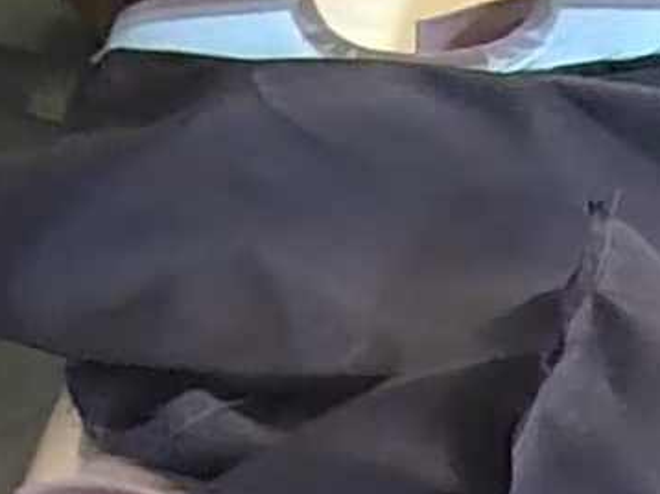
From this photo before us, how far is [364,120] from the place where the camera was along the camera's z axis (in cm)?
53.6

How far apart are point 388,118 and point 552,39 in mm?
132

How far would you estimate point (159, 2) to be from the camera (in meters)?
0.619

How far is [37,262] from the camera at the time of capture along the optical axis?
0.480 meters

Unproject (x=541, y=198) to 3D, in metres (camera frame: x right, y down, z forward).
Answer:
(0.108, -0.025, 0.533)

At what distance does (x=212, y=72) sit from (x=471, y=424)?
270 mm

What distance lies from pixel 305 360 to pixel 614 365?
13.6 cm

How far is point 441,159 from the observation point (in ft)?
1.729

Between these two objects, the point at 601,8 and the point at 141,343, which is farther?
the point at 601,8

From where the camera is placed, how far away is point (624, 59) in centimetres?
60.0

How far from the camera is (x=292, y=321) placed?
47.6 centimetres

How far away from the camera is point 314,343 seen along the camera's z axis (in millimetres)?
464

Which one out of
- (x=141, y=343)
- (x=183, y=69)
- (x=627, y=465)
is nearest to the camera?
(x=627, y=465)

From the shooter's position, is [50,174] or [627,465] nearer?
[627,465]

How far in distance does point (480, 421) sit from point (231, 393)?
0.397 feet

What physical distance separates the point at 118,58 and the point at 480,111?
0.755ft

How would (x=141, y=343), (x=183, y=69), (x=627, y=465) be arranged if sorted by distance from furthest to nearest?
(x=183, y=69), (x=141, y=343), (x=627, y=465)

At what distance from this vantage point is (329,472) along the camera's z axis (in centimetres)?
38.7

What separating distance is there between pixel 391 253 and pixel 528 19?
0.646 feet

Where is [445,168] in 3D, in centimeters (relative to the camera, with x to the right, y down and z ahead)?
(5.8, -3.8, 52.5)

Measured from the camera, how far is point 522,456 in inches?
14.21

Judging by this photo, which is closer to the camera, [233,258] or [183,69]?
[233,258]

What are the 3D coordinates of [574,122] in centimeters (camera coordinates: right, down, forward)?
(13.1, -6.6, 56.0)
